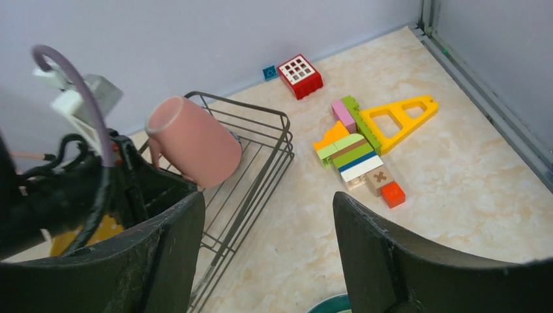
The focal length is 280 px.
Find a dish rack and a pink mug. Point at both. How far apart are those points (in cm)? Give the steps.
Dish rack: at (237, 199), depth ≈ 51.7 cm
Pink mug: at (190, 138), depth ≈ 31.7 cm
Difference in the image plane ≈ 10.0 cm
Depth difference = 51.7 - 31.7 = 20.0 cm
Distance = √(difference in the image plane² + depth difference²) = √(10.0² + 20.0²) = 22.4 cm
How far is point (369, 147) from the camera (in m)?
0.447
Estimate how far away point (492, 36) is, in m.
0.458
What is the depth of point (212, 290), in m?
0.437
